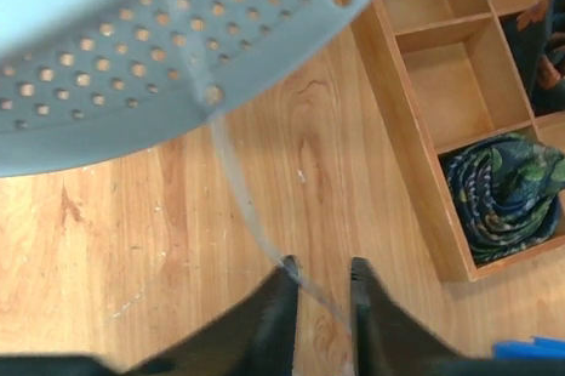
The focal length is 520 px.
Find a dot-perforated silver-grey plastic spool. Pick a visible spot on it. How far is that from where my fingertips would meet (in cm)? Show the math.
Where the fingertips would meet: pixel (325, 271), depth ~ 14.9 cm
Dot-perforated silver-grey plastic spool: pixel (186, 47), depth ~ 9.3 cm
Ahead = object depth - fingertip depth = 9.3 - 14.9 = -5.6 cm
Right of the fingertips ~ -2.3 cm
Down from the fingertips ~ -4.7 cm
Straight-line distance = sqrt(ahead**2 + right**2 + down**2) = sqrt((-5.6)**2 + (-2.3)**2 + (-4.7)**2) = 7.7 cm
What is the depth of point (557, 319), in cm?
41.0
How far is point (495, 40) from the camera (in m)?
0.38
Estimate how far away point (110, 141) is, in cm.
9.6
